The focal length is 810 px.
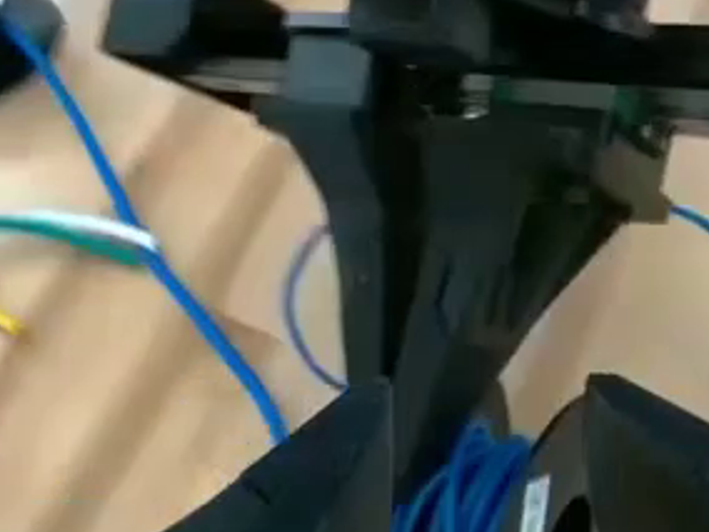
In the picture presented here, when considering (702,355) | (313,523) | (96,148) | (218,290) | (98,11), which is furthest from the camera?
(98,11)

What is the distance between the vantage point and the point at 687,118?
136 mm

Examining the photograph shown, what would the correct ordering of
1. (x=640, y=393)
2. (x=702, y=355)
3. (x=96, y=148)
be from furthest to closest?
(x=96, y=148) → (x=702, y=355) → (x=640, y=393)

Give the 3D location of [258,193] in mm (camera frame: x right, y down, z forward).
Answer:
(-33, -25, 287)

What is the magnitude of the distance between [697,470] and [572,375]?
164mm

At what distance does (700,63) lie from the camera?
0.422 ft

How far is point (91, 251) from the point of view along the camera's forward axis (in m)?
0.286

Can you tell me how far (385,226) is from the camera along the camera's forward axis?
0.157 m

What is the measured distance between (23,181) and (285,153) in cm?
10.1

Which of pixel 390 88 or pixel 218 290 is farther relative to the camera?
pixel 218 290

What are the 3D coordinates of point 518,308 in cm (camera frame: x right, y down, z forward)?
(3.2, 0.8, 15.5)

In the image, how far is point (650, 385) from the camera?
227 millimetres

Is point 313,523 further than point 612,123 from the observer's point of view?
No

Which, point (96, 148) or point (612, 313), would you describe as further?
point (96, 148)

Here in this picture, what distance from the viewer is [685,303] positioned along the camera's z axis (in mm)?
237

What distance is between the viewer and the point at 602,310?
0.241 m

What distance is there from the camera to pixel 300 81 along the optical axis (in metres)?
0.159

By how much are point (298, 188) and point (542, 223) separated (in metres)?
0.147

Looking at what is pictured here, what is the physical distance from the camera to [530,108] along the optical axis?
0.138 m

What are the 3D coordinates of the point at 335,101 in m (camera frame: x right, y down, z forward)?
(-0.003, -0.031, 0.152)

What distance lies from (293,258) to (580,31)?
150mm

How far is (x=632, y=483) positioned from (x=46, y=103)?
30.3 centimetres
